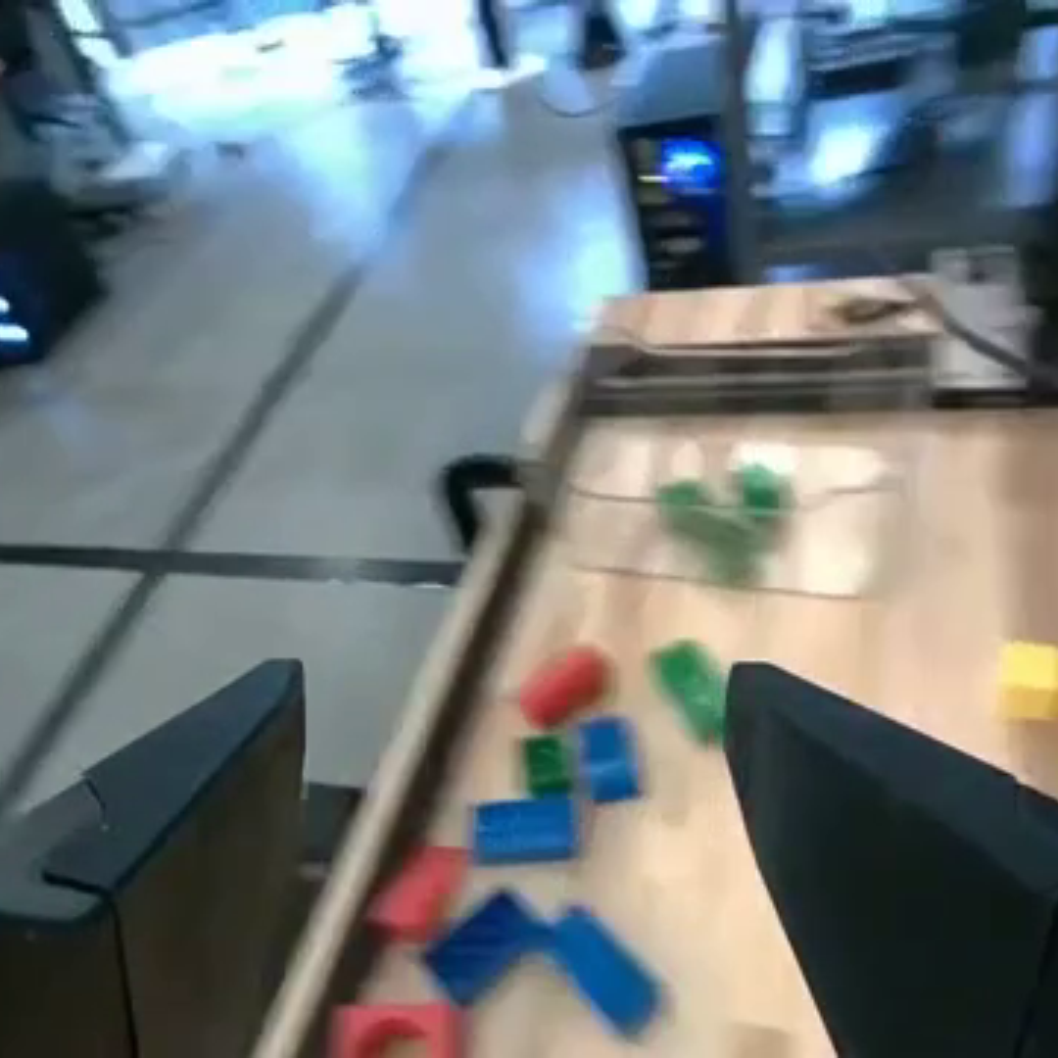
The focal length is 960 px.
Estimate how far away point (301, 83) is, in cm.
457.2
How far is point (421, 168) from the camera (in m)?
3.68
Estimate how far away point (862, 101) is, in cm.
234.1
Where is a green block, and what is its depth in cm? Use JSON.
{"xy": [683, 665], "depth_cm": 59.5}
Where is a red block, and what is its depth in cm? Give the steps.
Position in the image: (409, 906)
Opposite edges: (398, 937), (436, 848)
Size in pixels = √((436 − 398)² + (937 − 848)²) = 97 px
Physical size ≈ 5.8 cm
Distance = focal length × physical size / size in pixels = 960 × 5.8 / 97 = 57.4 cm
